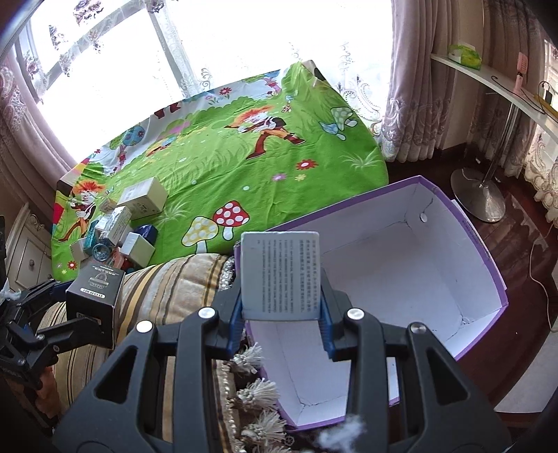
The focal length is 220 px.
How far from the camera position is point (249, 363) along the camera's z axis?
0.532 feet

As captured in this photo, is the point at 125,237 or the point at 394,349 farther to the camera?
the point at 125,237

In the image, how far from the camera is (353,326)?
0.072 metres

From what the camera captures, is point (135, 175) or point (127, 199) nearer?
point (127, 199)

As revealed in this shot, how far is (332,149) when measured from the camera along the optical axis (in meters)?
0.352

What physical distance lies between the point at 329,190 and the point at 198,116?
1.776 ft

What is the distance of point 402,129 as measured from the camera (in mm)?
847

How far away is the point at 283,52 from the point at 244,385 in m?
0.914

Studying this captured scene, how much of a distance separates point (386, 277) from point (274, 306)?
287 millimetres

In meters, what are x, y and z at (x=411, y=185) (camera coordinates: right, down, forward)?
(0.196, -0.047, 0.284)

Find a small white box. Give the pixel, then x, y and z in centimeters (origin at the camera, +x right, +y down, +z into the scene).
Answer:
(280, 275), at (-0.1, 2.5, 9.0)

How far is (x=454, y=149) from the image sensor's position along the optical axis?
3.419ft

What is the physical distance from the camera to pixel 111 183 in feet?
1.713

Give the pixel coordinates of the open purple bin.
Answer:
[488,251]

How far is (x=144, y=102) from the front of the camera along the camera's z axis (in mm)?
650

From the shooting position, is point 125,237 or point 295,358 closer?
point 295,358

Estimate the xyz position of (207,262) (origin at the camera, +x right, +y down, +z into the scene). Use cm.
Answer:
(-9.2, 5.7, 24.9)

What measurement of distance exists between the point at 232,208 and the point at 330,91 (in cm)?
30.7

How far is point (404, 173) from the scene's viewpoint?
1.042 metres
